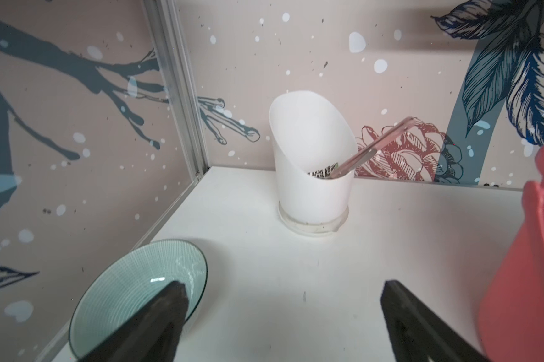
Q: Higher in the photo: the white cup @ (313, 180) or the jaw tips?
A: The white cup @ (313, 180).
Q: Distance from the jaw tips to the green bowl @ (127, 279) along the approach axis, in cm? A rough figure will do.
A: ~9 centimeters.
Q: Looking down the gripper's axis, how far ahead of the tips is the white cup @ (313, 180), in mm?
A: ~165 millimeters.
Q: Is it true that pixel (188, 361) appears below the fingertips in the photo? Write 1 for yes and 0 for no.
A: 1.
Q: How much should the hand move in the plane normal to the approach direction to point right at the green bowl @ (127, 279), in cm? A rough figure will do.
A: 17 centimeters to the left; 12 centimeters down.
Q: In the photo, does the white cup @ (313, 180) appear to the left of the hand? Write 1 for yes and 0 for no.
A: 0
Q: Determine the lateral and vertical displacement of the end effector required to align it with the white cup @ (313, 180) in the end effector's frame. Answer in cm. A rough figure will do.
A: 3 centimeters to the right; 4 centimeters down.
